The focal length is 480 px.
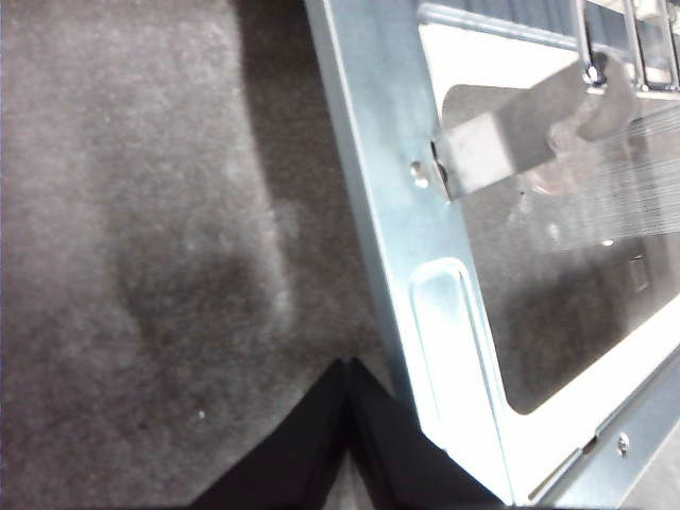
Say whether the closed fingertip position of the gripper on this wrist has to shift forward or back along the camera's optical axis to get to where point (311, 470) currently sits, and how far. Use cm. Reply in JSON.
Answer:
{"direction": "back", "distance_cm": 4.6}

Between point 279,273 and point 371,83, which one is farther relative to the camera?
point 279,273

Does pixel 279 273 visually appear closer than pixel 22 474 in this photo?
No

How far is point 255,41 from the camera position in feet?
0.449

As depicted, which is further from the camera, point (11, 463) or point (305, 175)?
point (305, 175)

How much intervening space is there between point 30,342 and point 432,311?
0.081 meters

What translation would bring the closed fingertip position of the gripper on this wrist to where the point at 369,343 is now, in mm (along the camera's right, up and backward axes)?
(6, 2, -27)

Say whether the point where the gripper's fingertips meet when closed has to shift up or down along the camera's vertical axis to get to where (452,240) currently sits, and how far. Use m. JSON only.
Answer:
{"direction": "up", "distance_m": 0.033}

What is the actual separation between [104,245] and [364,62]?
68 millimetres

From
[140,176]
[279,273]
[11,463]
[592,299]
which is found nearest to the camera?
[11,463]

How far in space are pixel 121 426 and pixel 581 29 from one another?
13.7 cm

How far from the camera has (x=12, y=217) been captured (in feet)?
0.314

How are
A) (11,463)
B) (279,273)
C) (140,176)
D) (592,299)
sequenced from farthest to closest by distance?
(592,299) → (279,273) → (140,176) → (11,463)

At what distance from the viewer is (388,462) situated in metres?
0.074

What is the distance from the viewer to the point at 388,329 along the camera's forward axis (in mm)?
99

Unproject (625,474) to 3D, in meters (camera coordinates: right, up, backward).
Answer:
(0.086, -0.068, -0.150)

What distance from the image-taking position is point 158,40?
119 millimetres

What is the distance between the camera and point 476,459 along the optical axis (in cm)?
10.7

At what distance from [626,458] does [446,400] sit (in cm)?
8.9

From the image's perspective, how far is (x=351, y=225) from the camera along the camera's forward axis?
15.1 centimetres

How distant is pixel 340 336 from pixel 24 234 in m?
0.083

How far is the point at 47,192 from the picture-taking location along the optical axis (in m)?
0.100

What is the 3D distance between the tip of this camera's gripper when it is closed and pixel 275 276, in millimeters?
33

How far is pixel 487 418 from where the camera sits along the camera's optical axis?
112mm

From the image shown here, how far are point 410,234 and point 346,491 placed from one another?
78mm

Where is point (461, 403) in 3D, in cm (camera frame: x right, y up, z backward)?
(2.5, -3.2, -10.6)

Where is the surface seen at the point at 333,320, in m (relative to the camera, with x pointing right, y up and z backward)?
(-0.004, -0.019, -0.143)
